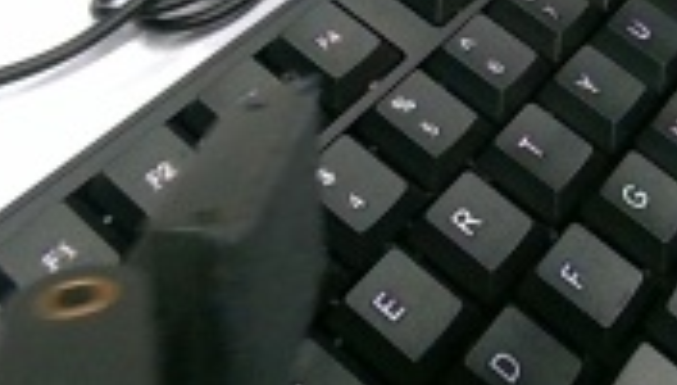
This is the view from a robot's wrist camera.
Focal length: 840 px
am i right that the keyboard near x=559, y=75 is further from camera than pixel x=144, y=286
Yep.

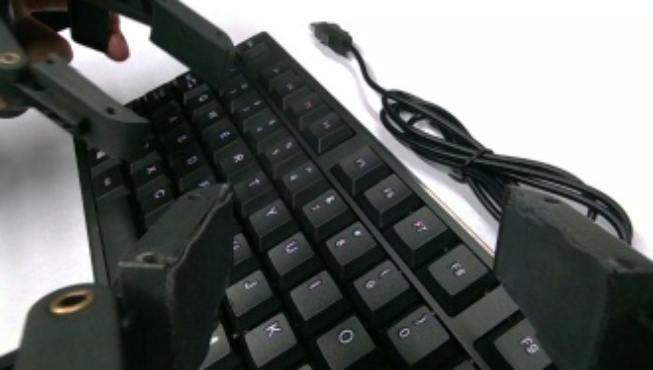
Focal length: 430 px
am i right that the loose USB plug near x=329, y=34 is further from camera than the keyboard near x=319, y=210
Yep.

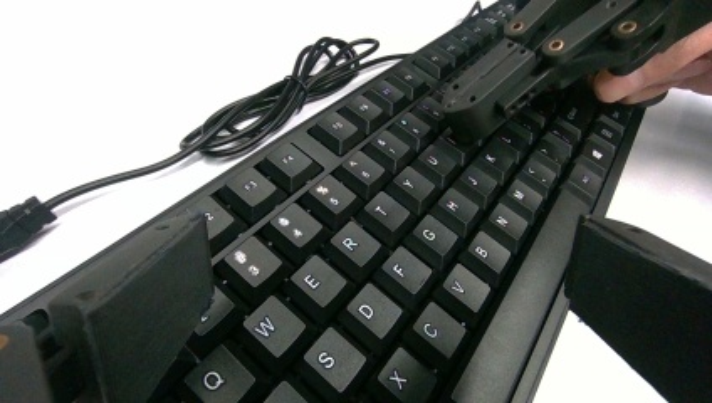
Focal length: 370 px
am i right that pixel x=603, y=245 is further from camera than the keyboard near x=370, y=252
Nope.

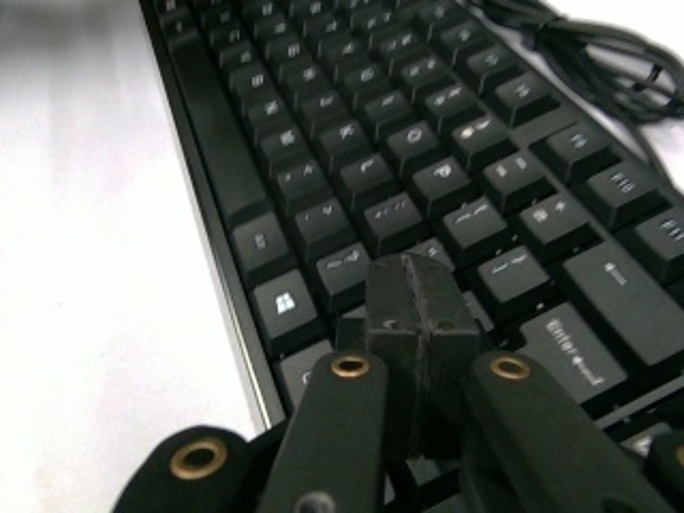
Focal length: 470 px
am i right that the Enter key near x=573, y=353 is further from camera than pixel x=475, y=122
Nope.

